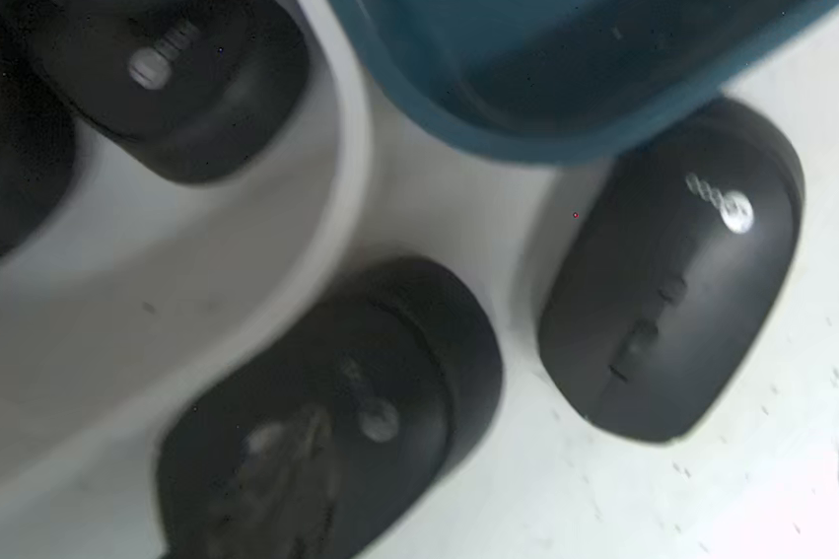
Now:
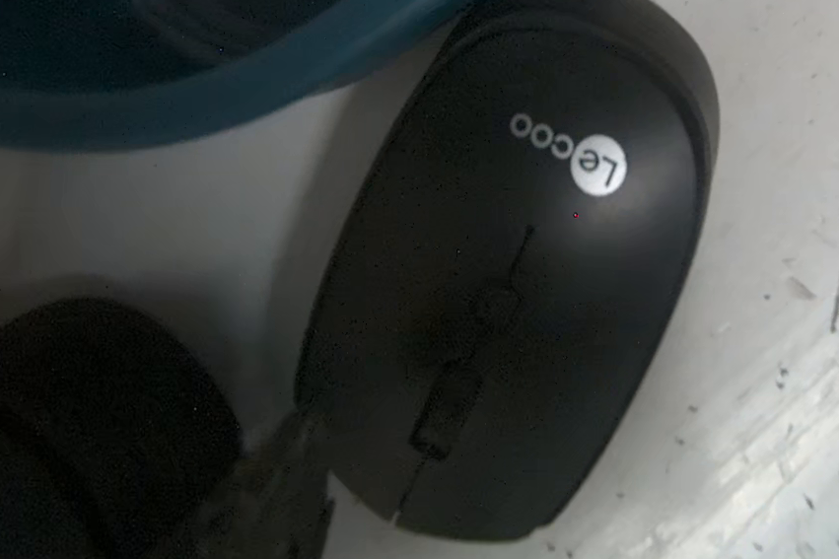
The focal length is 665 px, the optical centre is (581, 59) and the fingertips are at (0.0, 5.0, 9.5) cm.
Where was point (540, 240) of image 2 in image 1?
[700, 254]
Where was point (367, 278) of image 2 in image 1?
[594, 265]
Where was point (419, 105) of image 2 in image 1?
[630, 164]
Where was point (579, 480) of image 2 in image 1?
[699, 417]
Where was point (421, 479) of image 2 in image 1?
[610, 393]
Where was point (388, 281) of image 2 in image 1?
[607, 268]
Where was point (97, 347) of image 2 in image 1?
[436, 285]
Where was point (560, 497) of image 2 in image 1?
[687, 423]
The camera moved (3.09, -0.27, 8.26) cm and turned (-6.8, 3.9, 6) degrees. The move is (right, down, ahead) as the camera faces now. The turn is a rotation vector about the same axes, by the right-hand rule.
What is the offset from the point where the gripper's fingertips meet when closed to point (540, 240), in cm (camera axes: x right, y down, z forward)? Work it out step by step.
In image 1: (700, 254)
Lens distortion: small
With the camera's turn undone = (700, 254) rotated by (6.8, -3.9, -6) degrees = (666, 159)
Parallax in x = 666 - 540 = 126 px
Pixels from centre = 666 - 581 = 85 px
Depth = (focal length * move right - pixels from centre * move ahead) / parallax = (665 * 3.09 - 85 * 8.26) / 126 = (2054.85 - 702.1) / 126 = 1352.75 / 126 = 10.7 cm
Right of the camera: about -0.7 cm
Down from the camera: about 2.7 cm
Offset = (right, down, depth) - fingertips = (-0.7, 2.7, 10.7) - (0.0, 5.0, 9.5) = (-0.7, -2.3, 1.2) cm
If I closed now, would that point be between the fingertips? no
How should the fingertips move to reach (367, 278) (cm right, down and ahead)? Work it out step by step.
In image 1: (594, 265)
Lens distortion: small
With the camera's turn undone = (594, 265) rotated by (6.8, -3.9, -6) degrees = (566, 181)
Parallax in x = 566 - 367 = 199 px
Pixels from centre = 566 - 581 = -15 px
Depth = (focal length * move right - pixels from centre * move ahead) / parallax = (665 * 3.09 - (-15) * 8.26) / 199 = (2054.85 - (-123.9)) / 199 = 2178.75 / 199 = 10.9 cm
Right of the camera: about -3.5 cm
Down from the camera: about 3.4 cm
Offset = (right, down, depth) - fingertips = (-3.5, 3.4, 10.9) - (0.0, 5.0, 9.5) = (-3.5, -1.6, 1.4) cm
If I closed now, would that point be between the fingertips? no
